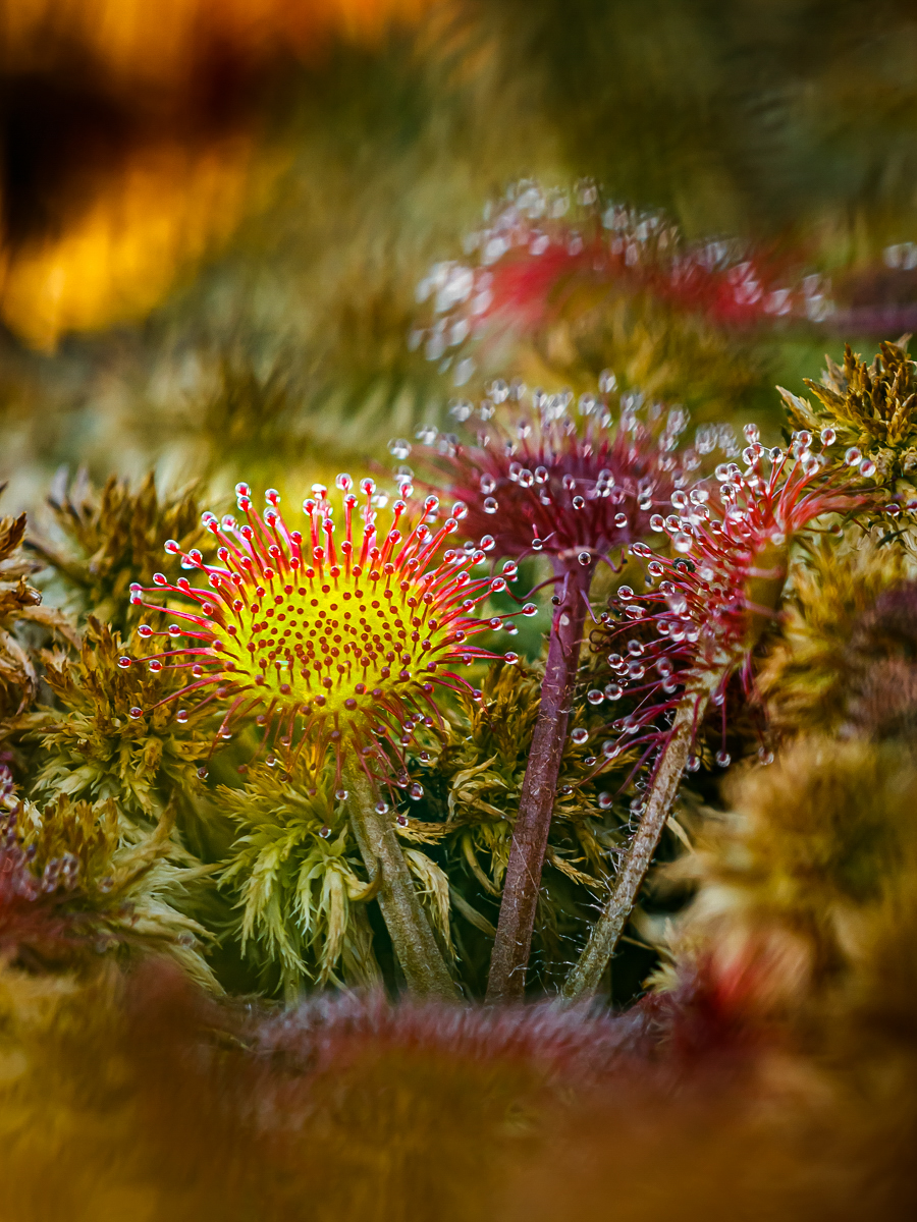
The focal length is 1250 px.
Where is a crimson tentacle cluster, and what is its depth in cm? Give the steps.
Location: (323, 622)
Opposite edges: (121, 659), (528, 604)
Span in the image = √((528 - 121)² + (659 - 604)²) = 411 px
Actual span ≈ 1.5 cm
Distance = focal length · actual span / span in the image = 1250 · 1.5 / 411 = 4.6 cm
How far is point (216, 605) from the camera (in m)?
0.046
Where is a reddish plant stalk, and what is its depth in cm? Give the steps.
Location: (538, 787)
Opposite edges: (501, 1000), (579, 563)
Span in the image = √((579 - 501)² + (1000 - 563)²) = 444 px
Actual span ≈ 1.6 cm
Distance = focal length · actual span / span in the image = 1250 · 1.6 / 444 = 4.5 cm
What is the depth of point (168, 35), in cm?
5.4
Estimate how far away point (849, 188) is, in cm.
5.1
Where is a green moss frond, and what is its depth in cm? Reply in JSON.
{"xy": [300, 879], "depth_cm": 4.6}
